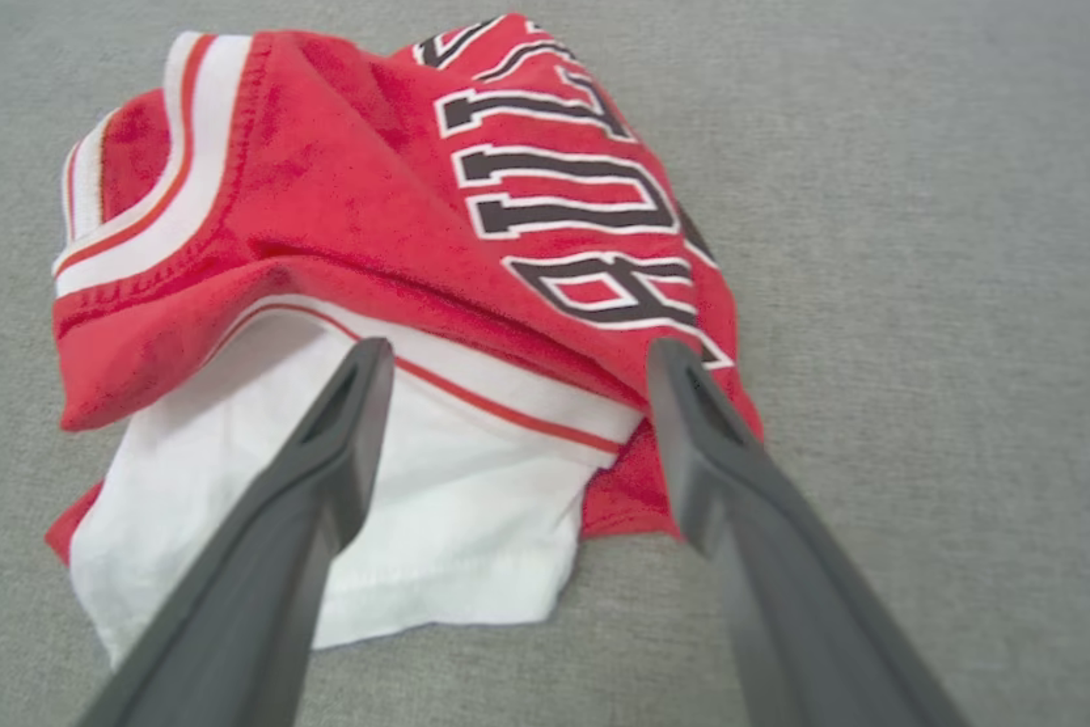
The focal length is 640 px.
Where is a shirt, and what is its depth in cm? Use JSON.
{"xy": [357, 197], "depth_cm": 15.7}
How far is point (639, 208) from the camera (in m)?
0.177
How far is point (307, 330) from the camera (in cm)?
17.2
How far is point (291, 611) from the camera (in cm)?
6.8
